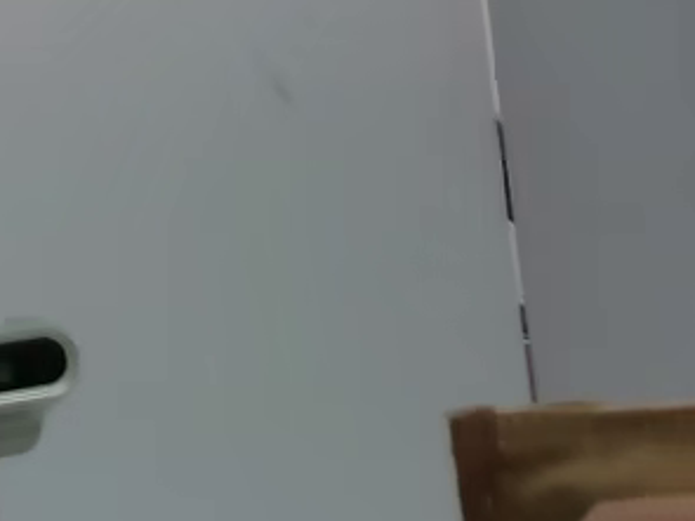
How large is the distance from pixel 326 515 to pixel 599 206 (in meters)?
0.275

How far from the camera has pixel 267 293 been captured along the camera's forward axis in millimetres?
967

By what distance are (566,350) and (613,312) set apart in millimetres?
60

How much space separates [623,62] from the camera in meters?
0.931

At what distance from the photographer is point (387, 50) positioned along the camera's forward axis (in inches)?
40.01

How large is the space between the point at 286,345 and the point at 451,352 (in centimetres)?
12.5

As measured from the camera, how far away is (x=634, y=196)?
0.933 meters

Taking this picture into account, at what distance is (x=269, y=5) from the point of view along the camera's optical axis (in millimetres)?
983

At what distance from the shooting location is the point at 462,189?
1.032 m

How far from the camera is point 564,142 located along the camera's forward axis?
99.0 cm

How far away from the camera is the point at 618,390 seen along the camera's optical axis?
96.6 centimetres

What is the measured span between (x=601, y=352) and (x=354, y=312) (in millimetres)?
167

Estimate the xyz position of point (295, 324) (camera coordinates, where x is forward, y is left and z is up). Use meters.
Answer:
(0.974, 0.035, -0.043)

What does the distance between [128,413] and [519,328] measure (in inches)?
11.71

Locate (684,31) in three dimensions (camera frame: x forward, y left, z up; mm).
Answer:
(882, -197, 134)

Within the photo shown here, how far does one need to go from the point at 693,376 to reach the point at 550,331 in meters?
0.142

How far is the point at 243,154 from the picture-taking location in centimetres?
96.7

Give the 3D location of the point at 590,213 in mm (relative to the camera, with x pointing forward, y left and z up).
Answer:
(975, -160, 31)
